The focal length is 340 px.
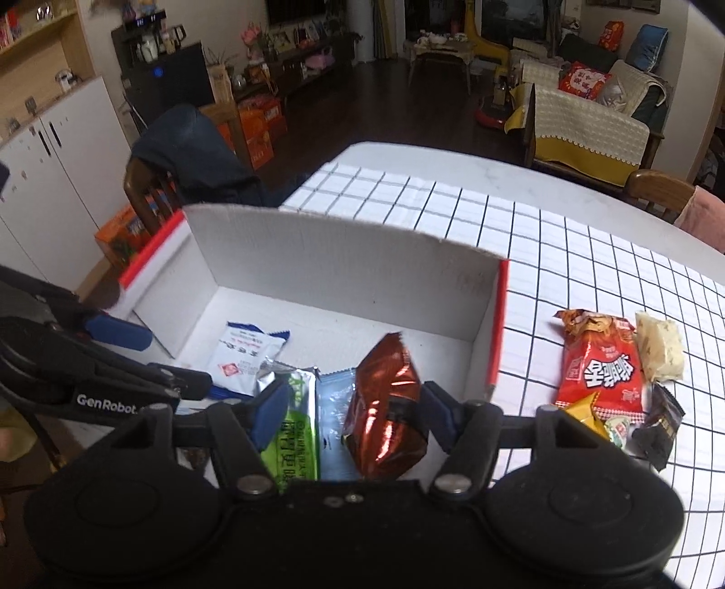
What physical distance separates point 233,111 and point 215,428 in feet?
3.25

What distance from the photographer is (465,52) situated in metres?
2.37

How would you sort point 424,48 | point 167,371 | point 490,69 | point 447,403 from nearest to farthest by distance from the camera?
point 447,403 → point 167,371 → point 424,48 → point 490,69

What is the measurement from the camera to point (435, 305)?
0.885ft

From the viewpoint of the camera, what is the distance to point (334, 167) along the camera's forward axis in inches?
19.41

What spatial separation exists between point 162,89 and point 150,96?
0.336ft

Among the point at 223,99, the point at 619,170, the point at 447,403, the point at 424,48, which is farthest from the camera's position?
the point at 424,48

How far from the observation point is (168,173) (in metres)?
0.68

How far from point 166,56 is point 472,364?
2.20 m

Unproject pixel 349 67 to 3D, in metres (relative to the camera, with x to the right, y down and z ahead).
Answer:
(-0.076, -2.970, 3.388)

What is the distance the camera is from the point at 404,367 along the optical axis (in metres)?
0.19

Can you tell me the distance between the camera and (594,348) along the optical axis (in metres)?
0.24

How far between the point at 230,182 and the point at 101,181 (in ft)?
4.05

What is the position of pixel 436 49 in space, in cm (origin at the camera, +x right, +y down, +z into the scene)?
(74.2, -240.4, 237.7)

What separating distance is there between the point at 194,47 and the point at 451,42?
2.44 metres

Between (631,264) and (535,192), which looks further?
(535,192)

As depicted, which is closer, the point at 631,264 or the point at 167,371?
the point at 167,371

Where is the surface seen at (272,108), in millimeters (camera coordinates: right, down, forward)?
(-585, -1409, 2029)

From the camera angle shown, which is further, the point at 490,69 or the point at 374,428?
the point at 490,69

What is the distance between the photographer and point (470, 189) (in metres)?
0.44

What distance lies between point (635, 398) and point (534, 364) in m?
0.11

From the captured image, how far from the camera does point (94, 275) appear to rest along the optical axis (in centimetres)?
143.7

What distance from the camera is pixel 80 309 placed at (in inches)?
6.13
